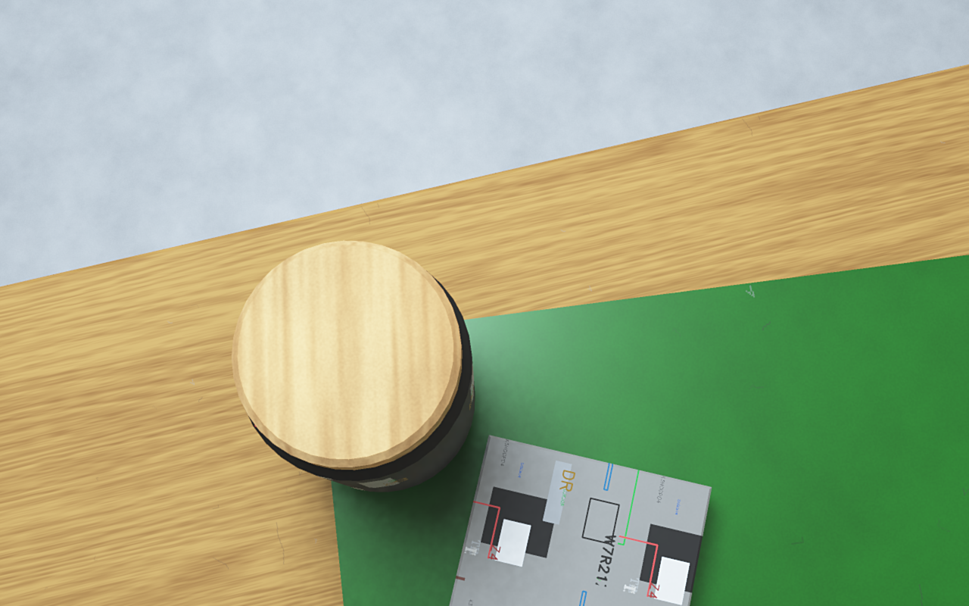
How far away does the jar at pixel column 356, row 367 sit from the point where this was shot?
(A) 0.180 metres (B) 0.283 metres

B

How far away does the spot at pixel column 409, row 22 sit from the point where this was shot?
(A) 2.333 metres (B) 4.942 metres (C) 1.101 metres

C

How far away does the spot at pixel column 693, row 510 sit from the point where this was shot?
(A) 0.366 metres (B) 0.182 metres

A

